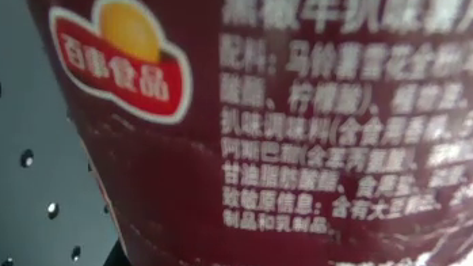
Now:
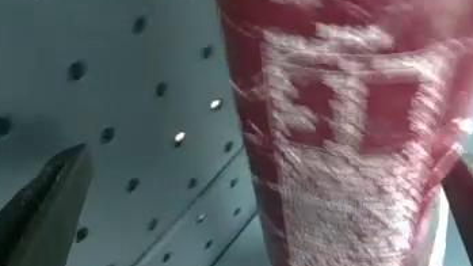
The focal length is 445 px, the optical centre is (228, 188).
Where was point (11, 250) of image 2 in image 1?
on the gripper
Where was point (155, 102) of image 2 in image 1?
out of view
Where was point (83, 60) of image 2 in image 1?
out of view
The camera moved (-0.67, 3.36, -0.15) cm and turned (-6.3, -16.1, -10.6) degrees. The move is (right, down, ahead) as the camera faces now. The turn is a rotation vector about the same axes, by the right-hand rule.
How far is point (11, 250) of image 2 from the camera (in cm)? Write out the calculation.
In image 1: it moves with the camera, so can't triangulate
Depth ≈ 9.0 cm
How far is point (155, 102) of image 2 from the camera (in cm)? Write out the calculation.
In image 1: out of view, so can't triangulate
Depth ≈ 15.2 cm
